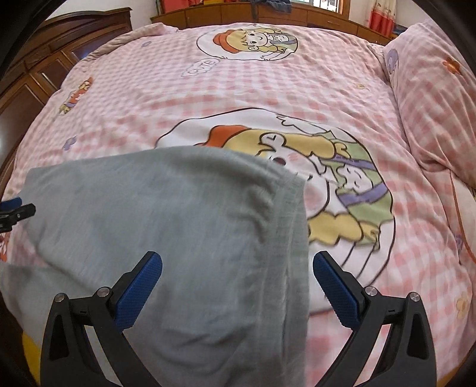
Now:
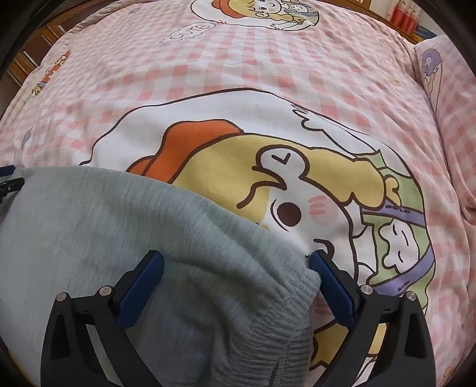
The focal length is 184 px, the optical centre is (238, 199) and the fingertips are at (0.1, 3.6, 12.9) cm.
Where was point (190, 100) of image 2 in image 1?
[219, 116]
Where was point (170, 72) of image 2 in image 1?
[201, 99]
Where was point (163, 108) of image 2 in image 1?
[203, 120]
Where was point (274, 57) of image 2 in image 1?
[265, 85]
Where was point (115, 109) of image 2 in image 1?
[169, 120]
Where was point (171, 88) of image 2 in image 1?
[204, 109]
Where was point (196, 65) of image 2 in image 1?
[217, 94]
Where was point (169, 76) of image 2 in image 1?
[201, 101]
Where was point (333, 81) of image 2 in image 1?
[303, 96]
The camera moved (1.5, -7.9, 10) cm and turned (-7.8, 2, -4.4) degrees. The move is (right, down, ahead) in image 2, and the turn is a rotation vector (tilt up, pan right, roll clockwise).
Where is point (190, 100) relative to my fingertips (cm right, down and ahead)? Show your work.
Same point in image 1: (219, 116)
Lens distortion: too large to triangulate
Estimated depth: about 13.8 cm
Right of the camera: about -4.2 cm
Down from the camera: about -8.6 cm
Offset = (right, down, depth) - fingertips = (-4.2, -8.6, 13.8) - (0.1, 3.6, 12.9) = (-4.3, -12.2, 0.9) cm
Between the fingers? no
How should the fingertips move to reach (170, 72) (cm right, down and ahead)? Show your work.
Same point in image 1: (201, 99)
Lens distortion: too large to triangulate
Estimated depth: about 15.5 cm
Right of the camera: about -7.5 cm
Down from the camera: about -14.0 cm
Offset = (right, down, depth) - fingertips = (-7.5, -14.0, 15.5) - (0.1, 3.6, 12.9) = (-7.6, -17.6, 2.6) cm
Between the fingers? no
